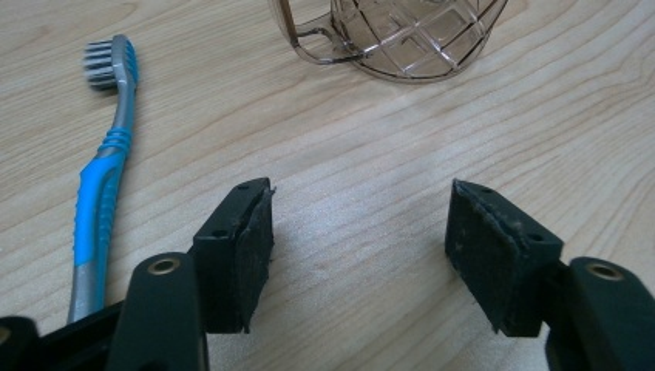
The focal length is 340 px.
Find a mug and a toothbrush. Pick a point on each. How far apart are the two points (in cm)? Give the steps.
Mug: at (394, 37), depth ~ 12.7 cm
Toothbrush: at (104, 172), depth ~ 10.9 cm
Offset in the image plane ~ 11.1 cm
Depth offset = 12.7 - 10.9 = 1.8 cm
Straight-line distance = sqrt(offset in the image plane**2 + depth offset**2) = sqrt(11.1**2 + 1.8**2) = 11.2 cm
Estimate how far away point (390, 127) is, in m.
0.132
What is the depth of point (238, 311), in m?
0.068
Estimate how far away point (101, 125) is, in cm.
13.2
